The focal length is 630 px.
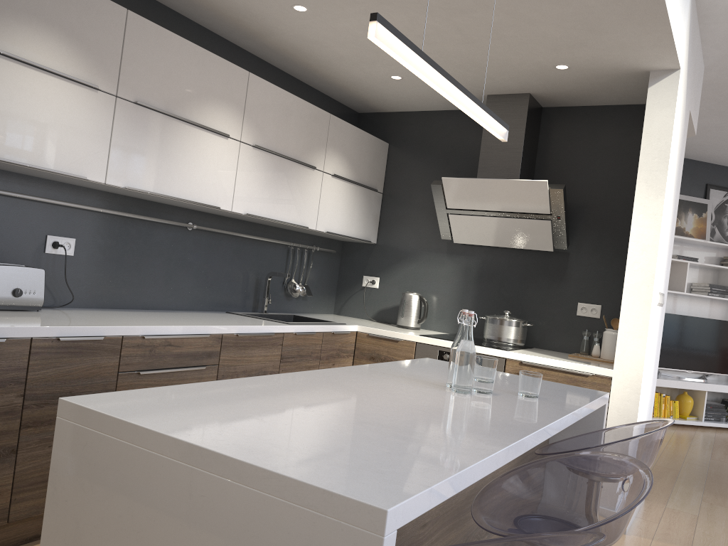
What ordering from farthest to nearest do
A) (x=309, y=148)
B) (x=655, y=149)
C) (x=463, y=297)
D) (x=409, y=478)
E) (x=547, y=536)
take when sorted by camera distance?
(x=463, y=297), (x=309, y=148), (x=655, y=149), (x=547, y=536), (x=409, y=478)

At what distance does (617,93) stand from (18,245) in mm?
3434

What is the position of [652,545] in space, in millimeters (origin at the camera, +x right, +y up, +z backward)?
(1478, -1398, -3233)

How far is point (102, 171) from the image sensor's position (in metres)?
2.81

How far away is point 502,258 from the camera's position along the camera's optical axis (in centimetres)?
442

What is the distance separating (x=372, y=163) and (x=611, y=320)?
2038mm

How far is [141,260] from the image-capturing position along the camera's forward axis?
3438 mm

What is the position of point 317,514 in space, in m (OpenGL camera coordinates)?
(-0.07, -0.38, -0.98)

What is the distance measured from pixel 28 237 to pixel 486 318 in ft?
8.95

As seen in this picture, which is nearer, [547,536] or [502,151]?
[547,536]

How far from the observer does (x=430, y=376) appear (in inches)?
91.5

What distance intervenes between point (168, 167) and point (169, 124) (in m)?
0.21

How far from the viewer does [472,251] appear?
4544 millimetres

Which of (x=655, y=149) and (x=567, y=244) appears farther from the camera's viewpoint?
(x=567, y=244)

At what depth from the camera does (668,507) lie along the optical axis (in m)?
3.91

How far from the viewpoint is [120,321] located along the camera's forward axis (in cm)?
281

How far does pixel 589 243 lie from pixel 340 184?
1.73 meters

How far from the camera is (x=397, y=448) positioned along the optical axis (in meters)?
1.27

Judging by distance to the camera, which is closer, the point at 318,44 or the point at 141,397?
the point at 141,397

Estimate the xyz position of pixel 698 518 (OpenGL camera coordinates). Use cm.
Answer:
(200, -147, -377)

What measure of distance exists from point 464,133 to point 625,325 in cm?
191

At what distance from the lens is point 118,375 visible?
105 inches

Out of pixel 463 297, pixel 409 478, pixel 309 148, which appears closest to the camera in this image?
pixel 409 478
